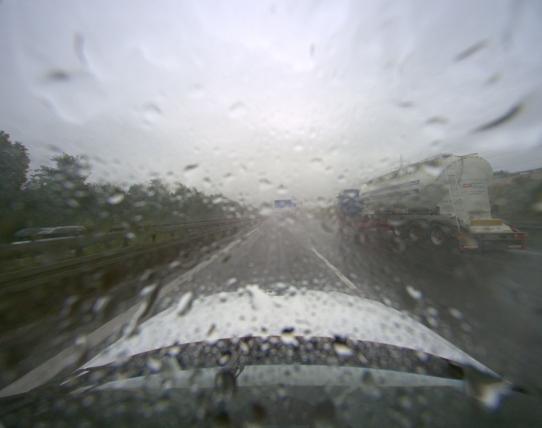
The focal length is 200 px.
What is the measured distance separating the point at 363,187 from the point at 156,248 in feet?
51.0

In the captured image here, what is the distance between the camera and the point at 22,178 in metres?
23.2

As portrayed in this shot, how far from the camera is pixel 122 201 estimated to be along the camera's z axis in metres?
37.4

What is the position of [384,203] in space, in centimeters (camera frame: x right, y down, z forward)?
(657, -58, 1216)

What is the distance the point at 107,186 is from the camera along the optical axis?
119ft

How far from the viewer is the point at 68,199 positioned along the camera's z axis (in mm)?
28233

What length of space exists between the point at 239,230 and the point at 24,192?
2849 cm

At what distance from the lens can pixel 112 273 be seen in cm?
494

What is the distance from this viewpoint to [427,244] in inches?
339

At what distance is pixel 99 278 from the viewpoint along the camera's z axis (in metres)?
4.57

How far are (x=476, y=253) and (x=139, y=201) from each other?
2123 inches

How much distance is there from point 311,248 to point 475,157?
6.63 m

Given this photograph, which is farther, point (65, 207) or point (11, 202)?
point (65, 207)

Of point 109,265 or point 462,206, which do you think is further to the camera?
point 462,206

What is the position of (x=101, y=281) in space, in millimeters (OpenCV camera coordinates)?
(-3862, 1524, 4533)

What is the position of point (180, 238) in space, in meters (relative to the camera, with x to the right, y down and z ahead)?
(-3.89, 1.05, 8.37)

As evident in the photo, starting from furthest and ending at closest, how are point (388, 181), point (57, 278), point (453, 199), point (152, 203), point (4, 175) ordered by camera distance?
point (152, 203), point (4, 175), point (388, 181), point (453, 199), point (57, 278)

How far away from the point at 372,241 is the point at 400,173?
5.22m

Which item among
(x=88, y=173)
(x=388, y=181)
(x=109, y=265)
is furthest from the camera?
(x=88, y=173)

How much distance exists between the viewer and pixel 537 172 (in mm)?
9805

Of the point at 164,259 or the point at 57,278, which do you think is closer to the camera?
the point at 57,278

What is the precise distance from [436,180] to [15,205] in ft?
129

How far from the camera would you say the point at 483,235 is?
6667 millimetres
